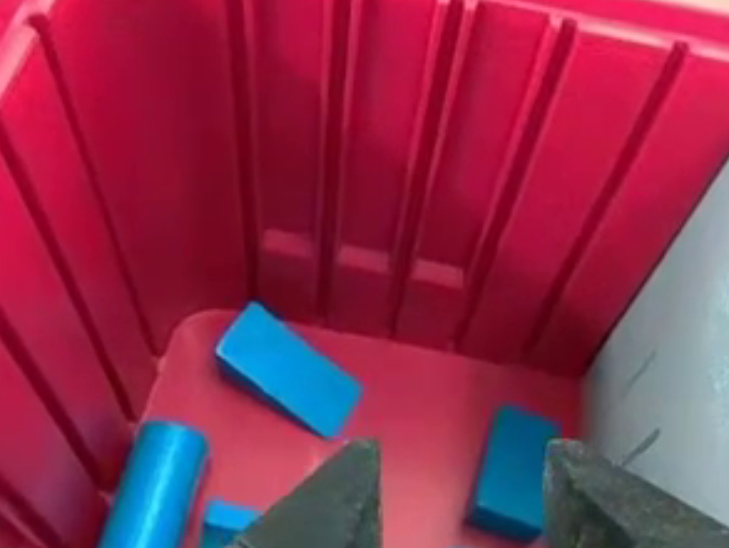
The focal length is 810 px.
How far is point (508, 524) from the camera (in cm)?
33.0
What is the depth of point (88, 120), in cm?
23.7
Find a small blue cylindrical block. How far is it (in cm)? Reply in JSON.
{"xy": [143, 536], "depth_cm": 29.9}
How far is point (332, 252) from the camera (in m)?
0.33
